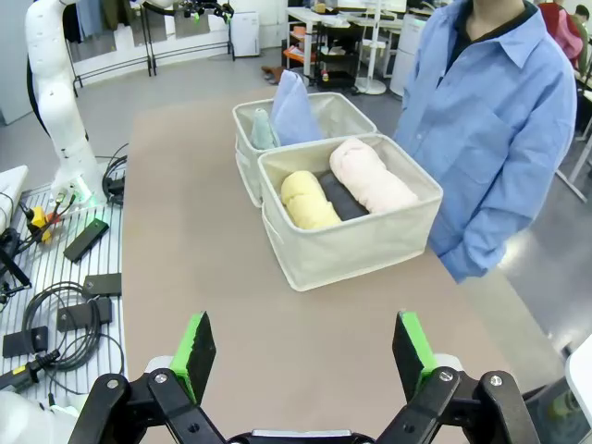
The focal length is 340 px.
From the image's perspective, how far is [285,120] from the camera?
2.473ft

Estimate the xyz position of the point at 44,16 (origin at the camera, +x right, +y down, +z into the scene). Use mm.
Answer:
(-581, -491, 496)

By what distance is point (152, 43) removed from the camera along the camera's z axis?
11.478 ft

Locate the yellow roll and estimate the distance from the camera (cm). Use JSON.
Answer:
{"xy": [307, 198], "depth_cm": 61.3}

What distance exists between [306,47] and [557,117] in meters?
2.993

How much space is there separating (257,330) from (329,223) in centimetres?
21.5

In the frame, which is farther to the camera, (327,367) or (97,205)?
(97,205)

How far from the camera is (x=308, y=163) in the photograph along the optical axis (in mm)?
659

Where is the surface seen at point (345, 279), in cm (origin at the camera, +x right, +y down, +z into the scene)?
(8.6, 9.0, 59.2)

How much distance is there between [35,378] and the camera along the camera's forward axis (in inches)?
20.07

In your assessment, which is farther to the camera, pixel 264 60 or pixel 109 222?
pixel 264 60

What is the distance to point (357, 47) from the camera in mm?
2921

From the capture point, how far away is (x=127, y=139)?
99.18 inches

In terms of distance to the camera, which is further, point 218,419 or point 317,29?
point 317,29

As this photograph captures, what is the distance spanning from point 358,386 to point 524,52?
0.641 meters

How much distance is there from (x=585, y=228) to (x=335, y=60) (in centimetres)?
268.0

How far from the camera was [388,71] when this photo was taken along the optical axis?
343.1cm

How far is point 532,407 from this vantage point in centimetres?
84.3
